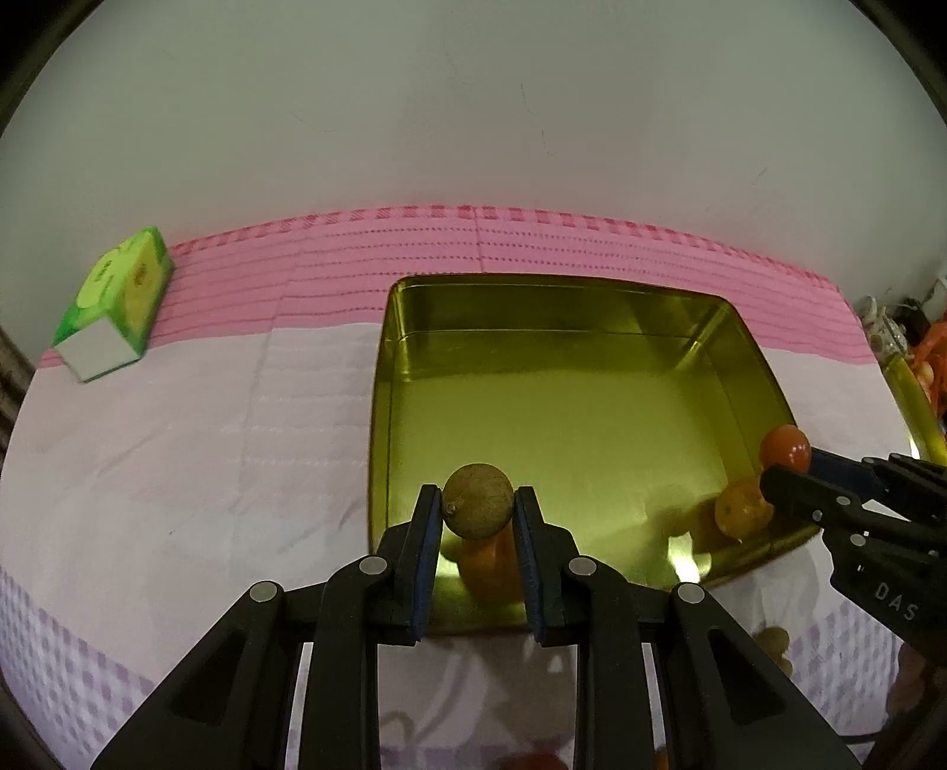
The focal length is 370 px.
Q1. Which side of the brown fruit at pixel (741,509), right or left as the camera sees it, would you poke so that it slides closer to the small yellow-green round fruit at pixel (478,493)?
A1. right

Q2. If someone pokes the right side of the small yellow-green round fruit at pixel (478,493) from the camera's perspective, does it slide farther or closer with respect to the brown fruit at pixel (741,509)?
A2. farther

